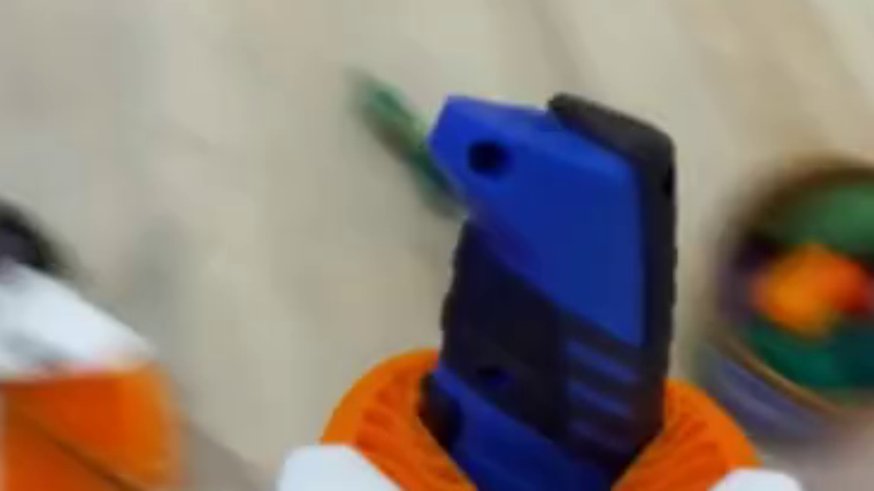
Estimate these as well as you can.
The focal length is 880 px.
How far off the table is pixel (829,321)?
It's 75 millimetres up.
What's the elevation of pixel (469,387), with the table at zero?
It's 344 millimetres up.
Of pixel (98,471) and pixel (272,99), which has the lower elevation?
It's pixel (272,99).
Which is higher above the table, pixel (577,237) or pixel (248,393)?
Pixel (577,237) is higher.
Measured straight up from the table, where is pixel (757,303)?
Its height is 76 millimetres.
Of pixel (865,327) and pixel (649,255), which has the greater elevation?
It's pixel (649,255).
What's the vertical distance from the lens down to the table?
It's 475 millimetres up.
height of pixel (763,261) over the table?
It's 67 millimetres up.
